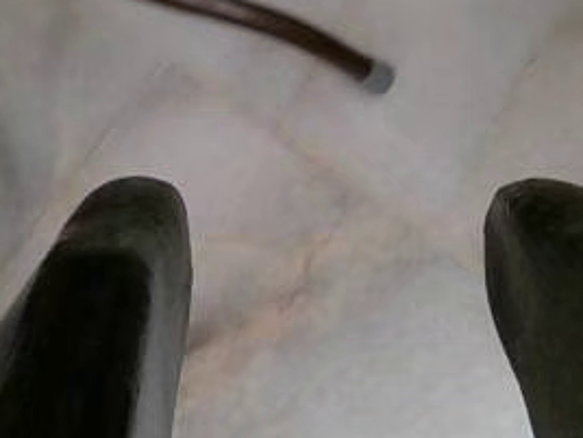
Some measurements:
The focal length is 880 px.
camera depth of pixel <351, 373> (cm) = 67.5
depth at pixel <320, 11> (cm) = 73.6
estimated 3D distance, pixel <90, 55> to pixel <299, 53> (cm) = 17.5
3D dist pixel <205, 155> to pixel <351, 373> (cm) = 20.3
